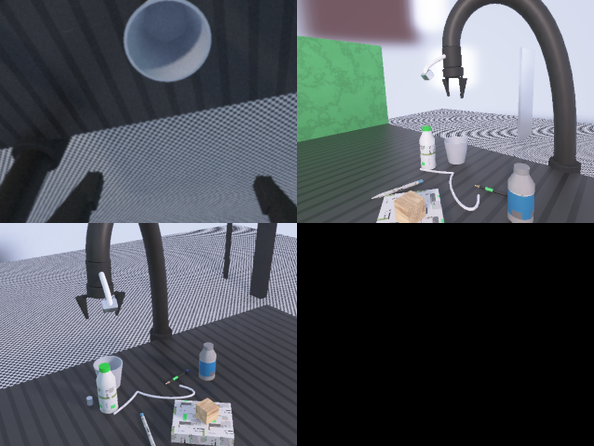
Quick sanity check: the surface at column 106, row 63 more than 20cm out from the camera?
yes
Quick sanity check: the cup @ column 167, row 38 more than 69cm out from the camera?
no
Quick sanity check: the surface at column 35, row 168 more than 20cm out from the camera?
yes
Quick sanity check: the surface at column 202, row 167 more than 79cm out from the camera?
yes
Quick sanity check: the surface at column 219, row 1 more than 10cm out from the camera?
yes
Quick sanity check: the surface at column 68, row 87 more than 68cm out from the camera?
no
